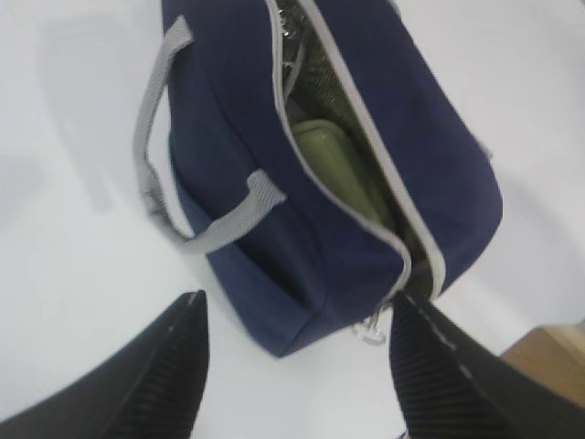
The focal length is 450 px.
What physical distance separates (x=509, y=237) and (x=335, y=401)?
10.09 inches

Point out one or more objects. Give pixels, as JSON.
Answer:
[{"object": "lunch box", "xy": [340, 169]}]

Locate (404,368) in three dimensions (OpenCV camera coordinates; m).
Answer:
(0.027, 0.039, 0.108)

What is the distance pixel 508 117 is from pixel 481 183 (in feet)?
1.193

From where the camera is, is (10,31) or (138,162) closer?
(138,162)

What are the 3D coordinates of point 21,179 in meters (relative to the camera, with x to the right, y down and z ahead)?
(-0.244, -0.022, 0.409)

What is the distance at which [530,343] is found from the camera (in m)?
0.434

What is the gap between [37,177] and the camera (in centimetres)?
41.2

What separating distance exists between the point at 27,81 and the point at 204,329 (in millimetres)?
440

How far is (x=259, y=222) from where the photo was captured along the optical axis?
247 mm

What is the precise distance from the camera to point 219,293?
0.401 m

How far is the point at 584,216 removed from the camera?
52.3 cm

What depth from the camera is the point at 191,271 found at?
0.406 metres

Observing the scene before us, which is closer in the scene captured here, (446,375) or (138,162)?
(446,375)

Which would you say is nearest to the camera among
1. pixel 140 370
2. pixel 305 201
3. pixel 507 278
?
pixel 140 370

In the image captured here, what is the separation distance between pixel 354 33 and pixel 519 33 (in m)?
0.480

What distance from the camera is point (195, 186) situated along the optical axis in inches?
12.49

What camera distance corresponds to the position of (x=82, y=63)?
47.0 centimetres
